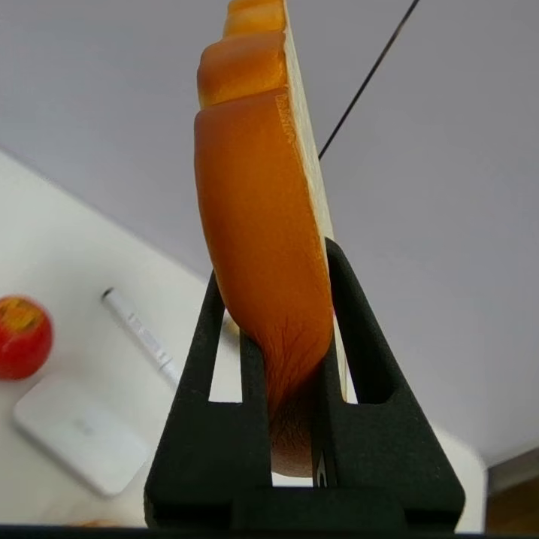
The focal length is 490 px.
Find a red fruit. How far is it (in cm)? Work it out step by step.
Pixel: (10, 337)
Endpoints: (10, 296), (10, 379)
Span in pixels = 379 − 296 = 83 px
Physical span ≈ 7.9 cm
Depth = focal length × physical span ÷ span in pixels = 490 × 7.9 ÷ 83 = 46.6 cm
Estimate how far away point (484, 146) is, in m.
0.404
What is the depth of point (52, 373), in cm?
50.6
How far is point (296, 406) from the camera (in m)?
0.091
